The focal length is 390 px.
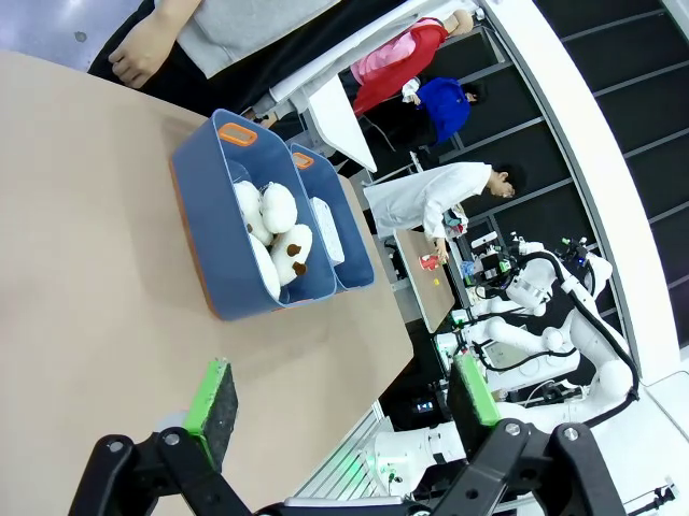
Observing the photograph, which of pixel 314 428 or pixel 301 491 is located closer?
pixel 314 428

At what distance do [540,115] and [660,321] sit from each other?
2.83m

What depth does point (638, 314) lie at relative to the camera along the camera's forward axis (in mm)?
3535

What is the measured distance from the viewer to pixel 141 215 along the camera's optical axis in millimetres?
416

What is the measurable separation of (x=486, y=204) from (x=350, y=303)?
160.62 inches

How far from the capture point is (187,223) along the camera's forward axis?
18.71 inches

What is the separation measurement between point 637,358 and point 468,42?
446.2cm

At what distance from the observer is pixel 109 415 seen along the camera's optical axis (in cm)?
29.0

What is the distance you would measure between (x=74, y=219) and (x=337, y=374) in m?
0.51

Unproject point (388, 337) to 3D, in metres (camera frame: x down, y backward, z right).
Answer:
(0.190, -0.996, 0.114)

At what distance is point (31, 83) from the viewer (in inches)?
11.74

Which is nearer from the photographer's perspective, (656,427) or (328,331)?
(328,331)

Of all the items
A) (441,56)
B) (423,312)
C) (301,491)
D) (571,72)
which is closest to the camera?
(301,491)

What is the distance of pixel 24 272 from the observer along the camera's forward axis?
260 millimetres

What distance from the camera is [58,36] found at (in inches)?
49.18

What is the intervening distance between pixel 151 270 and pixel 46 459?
24.0 cm

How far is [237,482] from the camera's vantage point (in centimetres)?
39.0

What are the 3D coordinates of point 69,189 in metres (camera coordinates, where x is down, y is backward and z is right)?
(-0.077, -0.330, -0.285)

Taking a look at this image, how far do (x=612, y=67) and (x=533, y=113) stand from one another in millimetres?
1214

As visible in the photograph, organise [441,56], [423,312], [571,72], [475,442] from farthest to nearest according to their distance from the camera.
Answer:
[441,56] > [571,72] > [423,312] > [475,442]

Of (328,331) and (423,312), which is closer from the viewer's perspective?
(328,331)

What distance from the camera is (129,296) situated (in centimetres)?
36.4

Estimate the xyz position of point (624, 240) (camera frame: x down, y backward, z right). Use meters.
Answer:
(-0.265, -3.589, 3.155)
